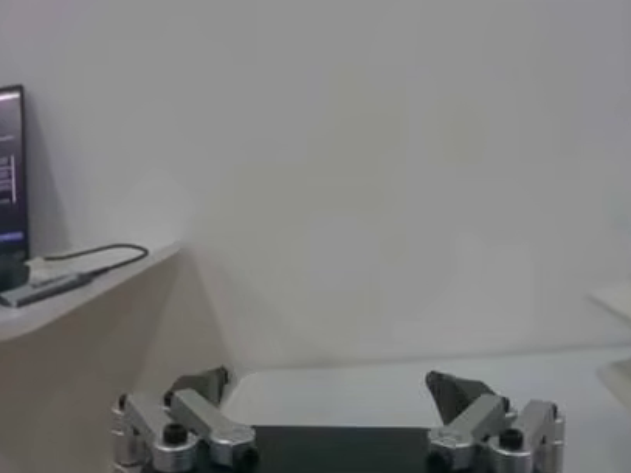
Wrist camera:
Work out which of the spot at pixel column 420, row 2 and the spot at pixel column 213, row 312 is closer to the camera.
spot at pixel column 420, row 2
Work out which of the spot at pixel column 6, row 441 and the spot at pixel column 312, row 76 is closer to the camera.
spot at pixel column 312, row 76
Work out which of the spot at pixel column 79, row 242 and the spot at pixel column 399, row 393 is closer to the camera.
spot at pixel column 399, row 393
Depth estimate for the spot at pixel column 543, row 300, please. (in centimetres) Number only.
66.2
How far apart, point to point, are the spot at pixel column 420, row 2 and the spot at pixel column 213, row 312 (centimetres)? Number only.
50.1
